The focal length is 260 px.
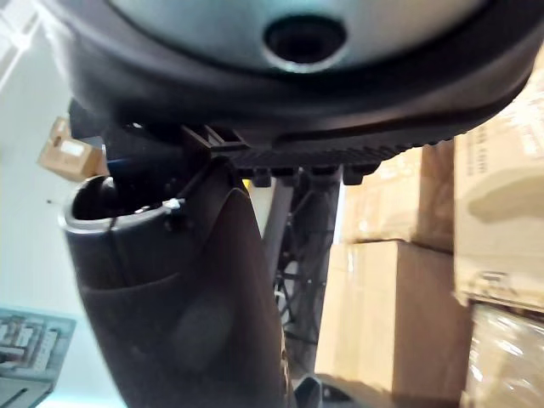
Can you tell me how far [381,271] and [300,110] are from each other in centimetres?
21.7

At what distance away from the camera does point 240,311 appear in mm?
64

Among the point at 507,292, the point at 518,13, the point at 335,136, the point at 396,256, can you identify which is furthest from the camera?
the point at 396,256

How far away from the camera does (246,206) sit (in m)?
0.074

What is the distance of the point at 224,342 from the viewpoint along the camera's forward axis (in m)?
0.061

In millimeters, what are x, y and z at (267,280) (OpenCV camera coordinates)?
(-3, 22, 80)

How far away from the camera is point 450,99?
0.051 m

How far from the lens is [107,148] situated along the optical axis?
58mm

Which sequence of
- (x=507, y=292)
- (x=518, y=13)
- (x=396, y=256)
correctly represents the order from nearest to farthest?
(x=518, y=13) < (x=507, y=292) < (x=396, y=256)

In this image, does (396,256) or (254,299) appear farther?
(396,256)

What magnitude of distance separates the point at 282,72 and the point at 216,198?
3.1 centimetres

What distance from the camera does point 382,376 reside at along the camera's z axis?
207 mm

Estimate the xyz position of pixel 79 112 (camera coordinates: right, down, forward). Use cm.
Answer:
(-4.7, -2.3, 6.1)

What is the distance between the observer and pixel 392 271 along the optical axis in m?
0.222

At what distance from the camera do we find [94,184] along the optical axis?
62 mm

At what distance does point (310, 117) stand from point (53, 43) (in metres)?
0.051

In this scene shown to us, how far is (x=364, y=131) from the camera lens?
6.1 cm

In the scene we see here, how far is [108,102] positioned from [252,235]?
0.152 ft

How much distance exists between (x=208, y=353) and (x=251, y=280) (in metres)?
0.019

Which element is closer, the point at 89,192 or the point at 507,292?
the point at 89,192

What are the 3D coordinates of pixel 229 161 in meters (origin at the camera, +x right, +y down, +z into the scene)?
(-0.013, -0.013, 0.070)

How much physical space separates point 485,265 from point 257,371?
17.2 centimetres

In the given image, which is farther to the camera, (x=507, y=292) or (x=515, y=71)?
(x=507, y=292)
